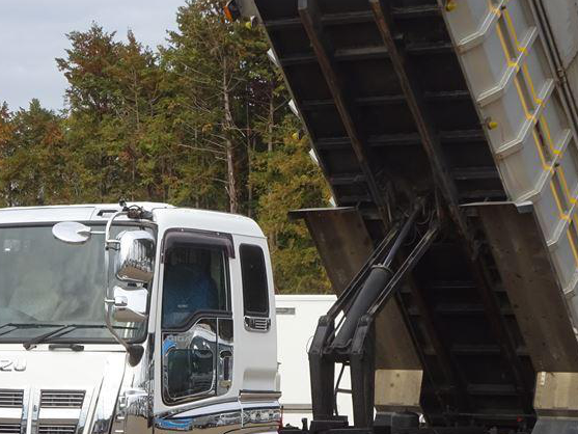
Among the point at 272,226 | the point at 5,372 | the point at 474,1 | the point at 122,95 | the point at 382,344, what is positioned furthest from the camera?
the point at 122,95

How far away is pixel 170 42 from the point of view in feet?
181

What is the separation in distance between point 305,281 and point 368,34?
2895cm

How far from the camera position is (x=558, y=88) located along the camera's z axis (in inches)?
492

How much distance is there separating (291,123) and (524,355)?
112 ft

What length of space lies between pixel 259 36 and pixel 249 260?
3544 centimetres

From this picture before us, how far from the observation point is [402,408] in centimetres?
1408

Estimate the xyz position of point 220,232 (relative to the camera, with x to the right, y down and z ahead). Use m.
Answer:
(-0.48, 0.11, 10.24)

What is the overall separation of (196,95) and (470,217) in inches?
1491

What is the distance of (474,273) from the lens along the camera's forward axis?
12.9 metres

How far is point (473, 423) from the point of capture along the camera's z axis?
1411 cm

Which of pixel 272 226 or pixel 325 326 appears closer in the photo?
pixel 325 326

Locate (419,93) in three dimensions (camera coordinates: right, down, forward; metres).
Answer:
(1.07, -1.01, 11.98)

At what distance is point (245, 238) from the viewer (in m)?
10.5

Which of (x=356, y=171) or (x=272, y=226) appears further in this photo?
(x=272, y=226)

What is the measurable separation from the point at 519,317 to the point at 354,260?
1.62 m

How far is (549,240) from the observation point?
1233 centimetres

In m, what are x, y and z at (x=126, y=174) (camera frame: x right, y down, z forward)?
(-6.50, -1.68, 57.86)

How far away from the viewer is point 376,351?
13.5m

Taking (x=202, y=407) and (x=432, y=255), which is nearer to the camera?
(x=202, y=407)

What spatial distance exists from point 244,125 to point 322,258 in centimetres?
3685

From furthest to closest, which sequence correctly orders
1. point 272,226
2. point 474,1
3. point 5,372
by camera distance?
point 272,226 → point 474,1 → point 5,372

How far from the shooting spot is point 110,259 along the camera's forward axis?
30.7ft
